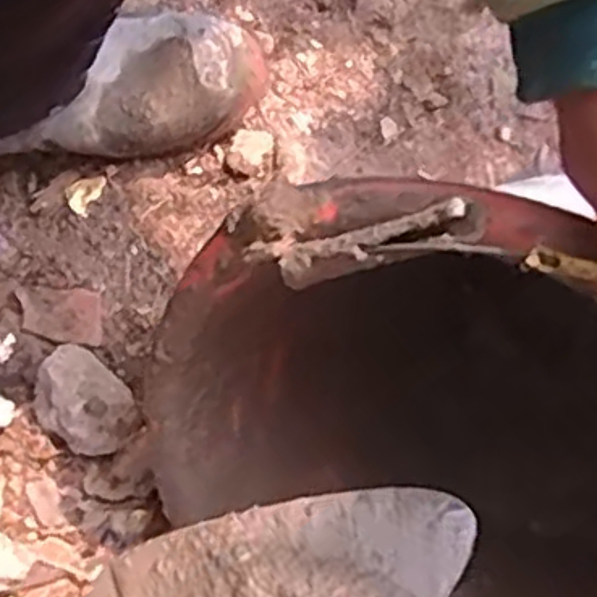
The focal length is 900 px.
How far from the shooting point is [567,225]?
0.295m

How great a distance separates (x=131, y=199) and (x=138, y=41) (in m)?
0.106

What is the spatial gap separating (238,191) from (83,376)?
0.538 feet

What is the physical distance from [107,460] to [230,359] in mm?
129

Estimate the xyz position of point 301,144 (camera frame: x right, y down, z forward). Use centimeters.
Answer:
(0.1, -10.4, 60.3)

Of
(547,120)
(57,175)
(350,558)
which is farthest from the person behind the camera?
(547,120)

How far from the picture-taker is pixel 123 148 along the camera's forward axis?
1.847ft

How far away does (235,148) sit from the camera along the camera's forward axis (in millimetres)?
598

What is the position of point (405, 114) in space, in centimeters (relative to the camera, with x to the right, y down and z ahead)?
(7.2, -13.0, 64.0)

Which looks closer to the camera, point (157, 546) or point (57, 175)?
point (157, 546)

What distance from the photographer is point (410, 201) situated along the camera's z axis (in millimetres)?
318

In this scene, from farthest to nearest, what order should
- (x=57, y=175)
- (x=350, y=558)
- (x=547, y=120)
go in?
(x=547, y=120)
(x=57, y=175)
(x=350, y=558)

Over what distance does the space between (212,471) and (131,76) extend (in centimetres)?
25.7

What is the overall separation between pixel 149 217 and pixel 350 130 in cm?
15.1

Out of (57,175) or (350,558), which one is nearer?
(350,558)

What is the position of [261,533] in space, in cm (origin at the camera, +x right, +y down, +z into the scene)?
(-1.5, 8.5, 34.3)

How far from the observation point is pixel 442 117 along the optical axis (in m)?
0.645

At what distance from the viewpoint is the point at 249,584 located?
13.07 inches

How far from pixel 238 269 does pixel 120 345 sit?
0.706 ft

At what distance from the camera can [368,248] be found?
313 millimetres

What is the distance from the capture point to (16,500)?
20.25 inches

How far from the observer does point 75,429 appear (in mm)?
504
